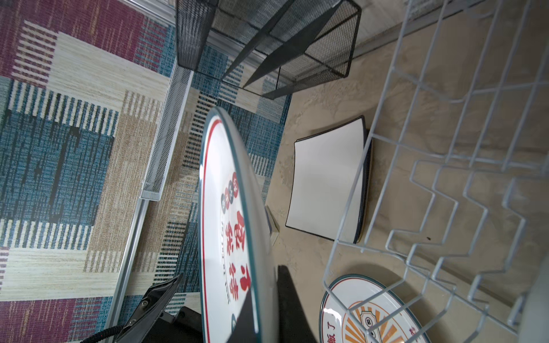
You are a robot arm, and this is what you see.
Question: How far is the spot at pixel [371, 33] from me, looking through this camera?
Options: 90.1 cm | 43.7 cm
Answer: 43.7 cm

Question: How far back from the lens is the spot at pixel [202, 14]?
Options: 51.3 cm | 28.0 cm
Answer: 28.0 cm

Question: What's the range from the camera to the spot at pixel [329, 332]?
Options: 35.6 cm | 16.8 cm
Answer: 35.6 cm

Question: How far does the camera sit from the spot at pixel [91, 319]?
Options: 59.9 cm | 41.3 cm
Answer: 59.9 cm

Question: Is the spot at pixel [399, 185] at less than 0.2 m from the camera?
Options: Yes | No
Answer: No

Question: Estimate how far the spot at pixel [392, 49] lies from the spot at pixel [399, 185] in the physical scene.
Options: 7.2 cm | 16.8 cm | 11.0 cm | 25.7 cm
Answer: 25.7 cm

